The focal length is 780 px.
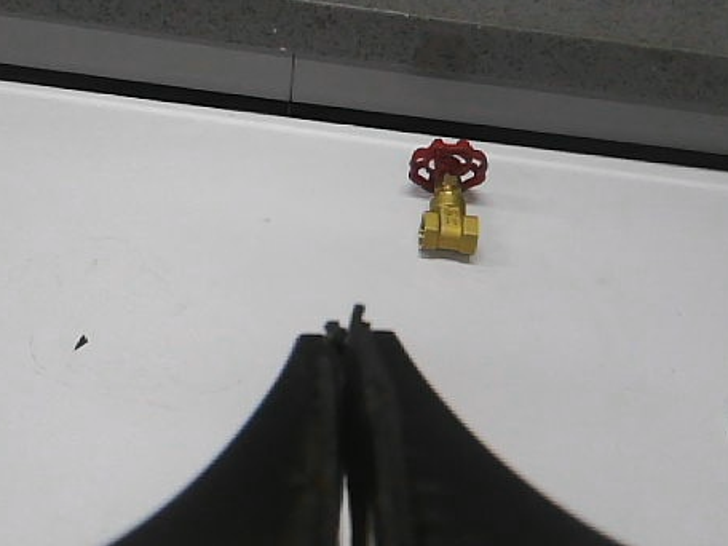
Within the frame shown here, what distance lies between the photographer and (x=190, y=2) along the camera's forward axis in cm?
51.5

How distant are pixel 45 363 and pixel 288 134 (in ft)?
0.81

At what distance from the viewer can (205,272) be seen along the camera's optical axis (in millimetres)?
459

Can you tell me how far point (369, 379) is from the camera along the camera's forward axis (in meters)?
0.10

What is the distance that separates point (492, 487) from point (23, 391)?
35.8 cm

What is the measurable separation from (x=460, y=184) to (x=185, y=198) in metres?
0.18

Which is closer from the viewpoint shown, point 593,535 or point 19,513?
point 593,535

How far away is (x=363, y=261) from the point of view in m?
0.48

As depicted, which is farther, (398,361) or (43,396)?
(43,396)

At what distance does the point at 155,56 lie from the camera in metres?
0.55

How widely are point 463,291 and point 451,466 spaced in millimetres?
395

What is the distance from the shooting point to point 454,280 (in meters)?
0.48

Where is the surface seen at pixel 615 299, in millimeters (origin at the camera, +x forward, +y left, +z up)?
(486, -153, -15)

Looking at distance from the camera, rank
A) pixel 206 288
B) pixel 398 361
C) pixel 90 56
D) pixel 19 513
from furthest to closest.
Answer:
pixel 90 56
pixel 206 288
pixel 19 513
pixel 398 361

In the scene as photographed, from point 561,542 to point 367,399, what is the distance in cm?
3.5

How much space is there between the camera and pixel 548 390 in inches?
16.94

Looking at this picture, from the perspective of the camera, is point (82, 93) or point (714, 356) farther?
point (82, 93)

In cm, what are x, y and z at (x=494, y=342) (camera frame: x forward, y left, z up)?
(44.9, -7.3, -3.9)

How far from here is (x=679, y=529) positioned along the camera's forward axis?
0.38m

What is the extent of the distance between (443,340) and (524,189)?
16.2 centimetres

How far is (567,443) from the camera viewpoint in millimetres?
408

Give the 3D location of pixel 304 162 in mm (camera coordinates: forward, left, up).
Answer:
(546, 42, 78)

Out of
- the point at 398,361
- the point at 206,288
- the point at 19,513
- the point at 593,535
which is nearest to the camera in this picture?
the point at 593,535
